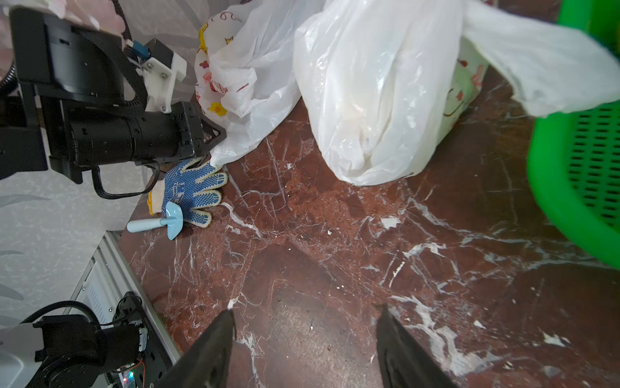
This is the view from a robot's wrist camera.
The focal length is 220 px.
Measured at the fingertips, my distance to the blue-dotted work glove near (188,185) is 43.7 centimetres.
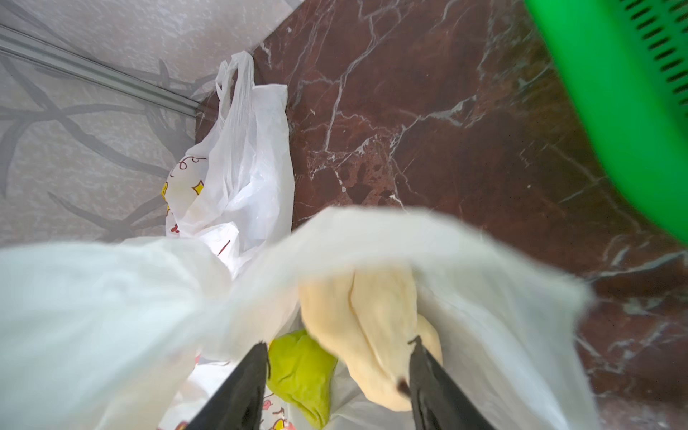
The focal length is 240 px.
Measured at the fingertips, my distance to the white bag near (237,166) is 31.6 centimetres.
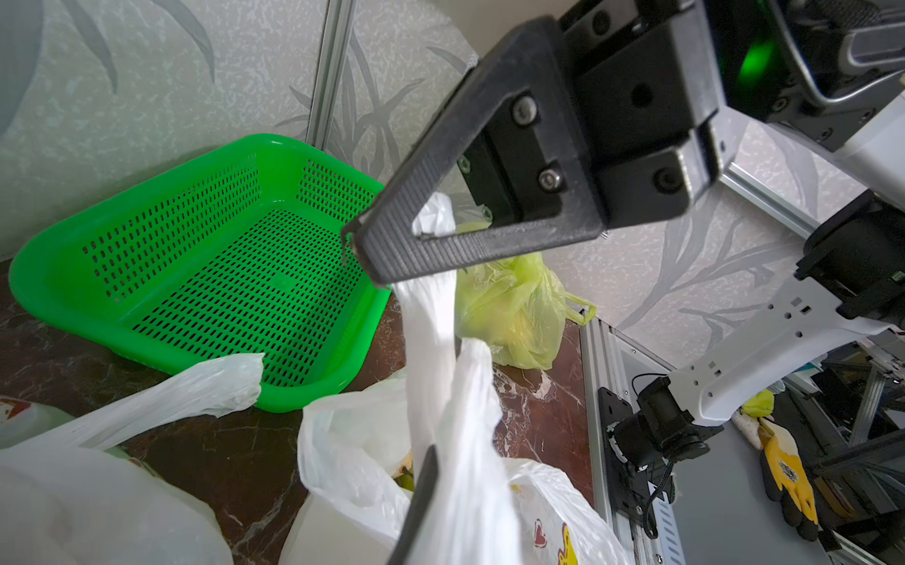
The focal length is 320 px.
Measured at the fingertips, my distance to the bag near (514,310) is 38.8 centimetres.
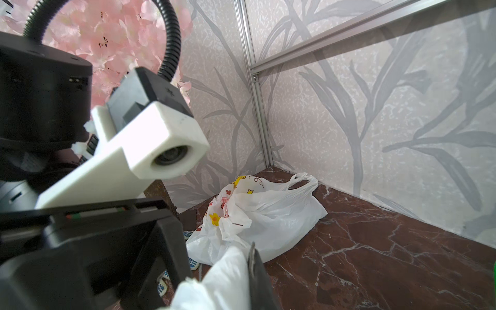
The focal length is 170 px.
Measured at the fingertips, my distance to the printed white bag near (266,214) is 37.6 centimetres.
